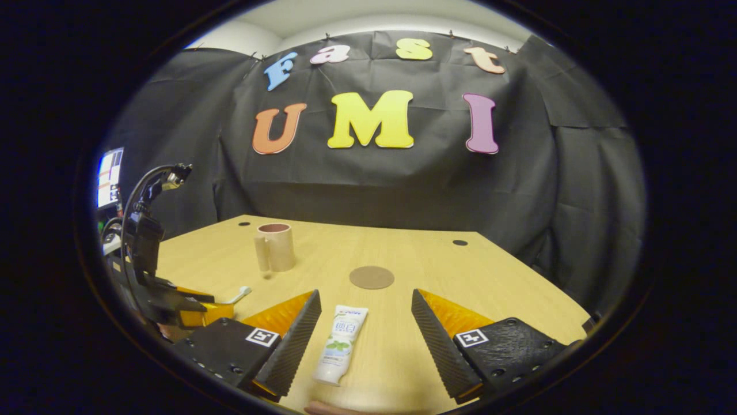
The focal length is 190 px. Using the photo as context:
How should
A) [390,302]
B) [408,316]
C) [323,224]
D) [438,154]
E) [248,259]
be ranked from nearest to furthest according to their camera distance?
[408,316] < [390,302] < [248,259] < [438,154] < [323,224]

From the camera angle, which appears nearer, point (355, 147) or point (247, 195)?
point (355, 147)

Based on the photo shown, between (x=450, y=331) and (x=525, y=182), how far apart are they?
0.789 meters

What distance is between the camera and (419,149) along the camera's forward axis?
2.039 feet

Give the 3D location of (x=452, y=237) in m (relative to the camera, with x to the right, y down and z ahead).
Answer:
(0.294, 0.101, 0.597)

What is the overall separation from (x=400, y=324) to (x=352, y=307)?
77 mm

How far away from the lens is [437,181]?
25.01 inches

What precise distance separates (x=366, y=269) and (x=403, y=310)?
0.151m

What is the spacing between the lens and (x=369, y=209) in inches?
28.23

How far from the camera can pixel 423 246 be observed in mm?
520

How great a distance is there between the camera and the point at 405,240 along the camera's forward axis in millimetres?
571

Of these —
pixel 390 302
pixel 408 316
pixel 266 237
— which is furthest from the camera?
pixel 266 237

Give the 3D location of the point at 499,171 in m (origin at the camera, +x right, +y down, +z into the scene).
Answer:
(0.503, -0.179, 0.566)

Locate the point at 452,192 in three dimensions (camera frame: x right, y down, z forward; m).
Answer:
(0.309, -0.083, 0.636)

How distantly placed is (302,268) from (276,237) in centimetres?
9.8

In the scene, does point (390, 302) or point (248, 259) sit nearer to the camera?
point (390, 302)

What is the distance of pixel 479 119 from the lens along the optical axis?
1.721ft

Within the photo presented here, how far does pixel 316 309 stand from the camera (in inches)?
4.84

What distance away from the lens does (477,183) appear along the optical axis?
0.602 metres

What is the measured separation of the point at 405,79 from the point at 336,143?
1.503ft

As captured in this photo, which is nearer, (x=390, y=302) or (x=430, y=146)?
(x=390, y=302)

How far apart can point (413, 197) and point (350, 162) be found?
0.929ft

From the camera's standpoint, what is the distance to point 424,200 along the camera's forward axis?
66.7cm
